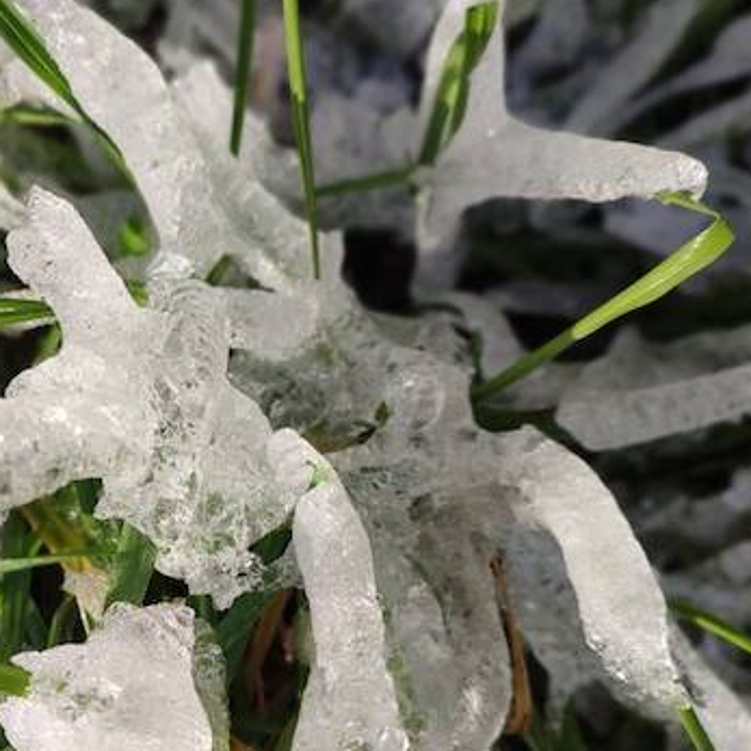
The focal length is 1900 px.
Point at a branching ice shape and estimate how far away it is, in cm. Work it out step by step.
Pixel: (518, 148)
Edges: (423, 109), (700, 193)
Size in pixels = sqrt((700 - 423)**2 + (193 - 109)**2) = 289 px
True size ~ 4.4 cm
Depth = focal length * true size / size in pixels = 1900 * 4.4 / 289 = 28.9 cm
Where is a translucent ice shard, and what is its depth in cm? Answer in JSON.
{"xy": [159, 137], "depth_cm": 27.5}
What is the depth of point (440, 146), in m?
0.31
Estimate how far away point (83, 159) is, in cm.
33.8
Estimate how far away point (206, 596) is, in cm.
25.9
